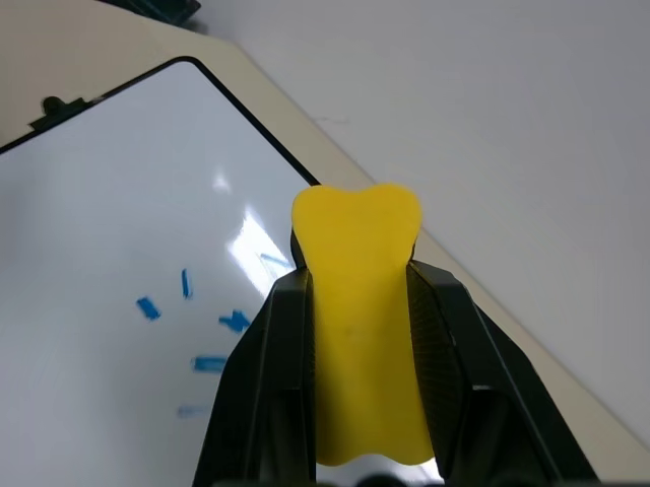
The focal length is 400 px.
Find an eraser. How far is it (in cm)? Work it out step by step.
Pixel: (362, 325)
Opposite edges: (355, 191), (368, 454)
Size in the image = √((368 - 355)² + (454 - 191)²) = 263 px
Physical size ≈ 6.2 cm
Distance = focal length · physical size / size in the image = 400 · 6.2 / 263 = 9.4 cm
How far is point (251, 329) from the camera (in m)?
0.073
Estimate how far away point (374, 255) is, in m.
0.099
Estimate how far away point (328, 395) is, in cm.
8.6
